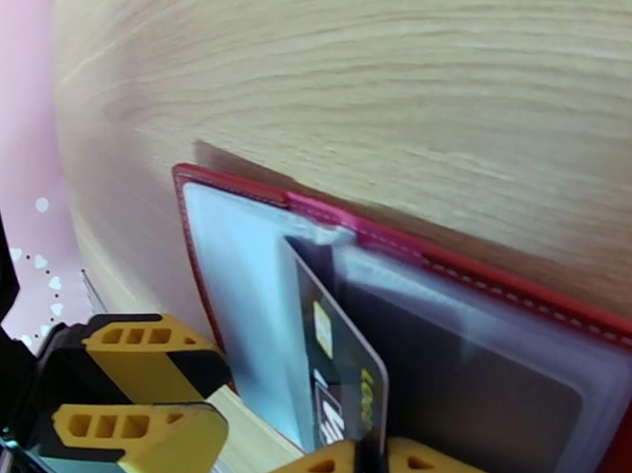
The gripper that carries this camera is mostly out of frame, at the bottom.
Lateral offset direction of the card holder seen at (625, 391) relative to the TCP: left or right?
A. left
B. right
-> B. right
